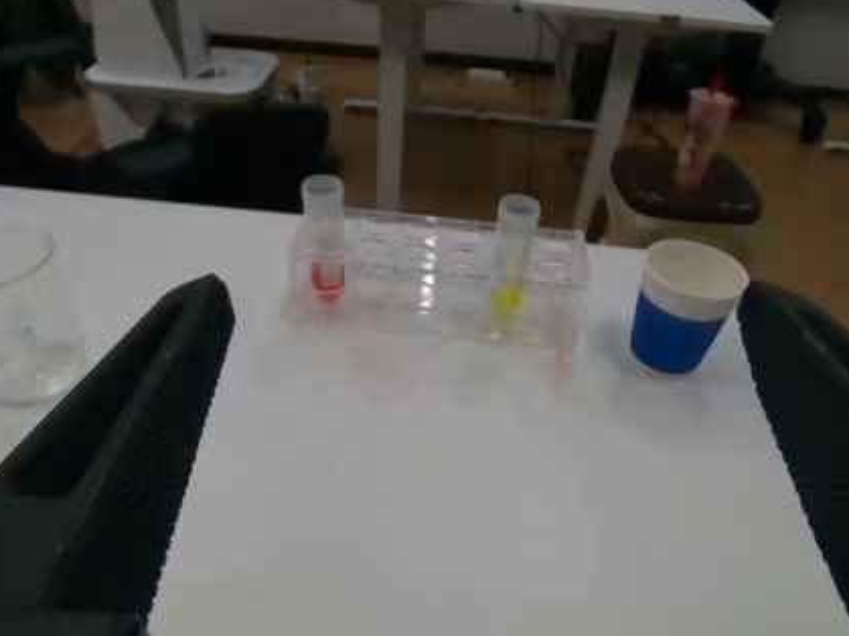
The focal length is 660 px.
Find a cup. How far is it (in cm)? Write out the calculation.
Location: (696, 278)
Endpoints: (679, 374), (700, 246)
Apparent size = √((700 − 679)² + (374 − 246)²) = 130 px
Actual size ≈ 10.1 cm
Distance from the camera = focal length × actual size ÷ apparent size = 660 × 10.1 ÷ 130 = 51.3 cm
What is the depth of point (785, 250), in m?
2.10
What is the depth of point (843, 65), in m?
3.17
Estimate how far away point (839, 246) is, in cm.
214.6
